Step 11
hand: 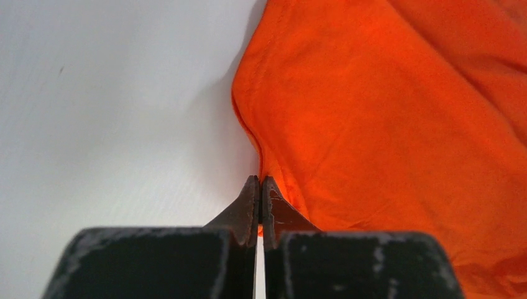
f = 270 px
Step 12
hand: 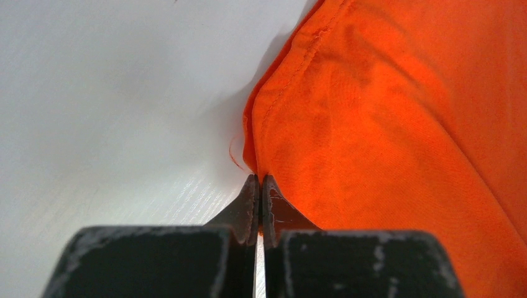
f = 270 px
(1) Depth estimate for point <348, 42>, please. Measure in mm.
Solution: 185
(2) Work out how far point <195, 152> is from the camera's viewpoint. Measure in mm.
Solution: 156
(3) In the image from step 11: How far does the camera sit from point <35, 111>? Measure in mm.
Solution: 143
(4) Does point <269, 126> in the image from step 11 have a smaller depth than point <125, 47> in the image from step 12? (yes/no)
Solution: No
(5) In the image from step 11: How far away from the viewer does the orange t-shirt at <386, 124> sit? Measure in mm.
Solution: 214
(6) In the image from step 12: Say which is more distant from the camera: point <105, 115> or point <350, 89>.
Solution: point <350, 89>
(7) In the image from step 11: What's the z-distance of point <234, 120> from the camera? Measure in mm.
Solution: 176
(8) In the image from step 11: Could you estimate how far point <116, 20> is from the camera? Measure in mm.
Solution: 147
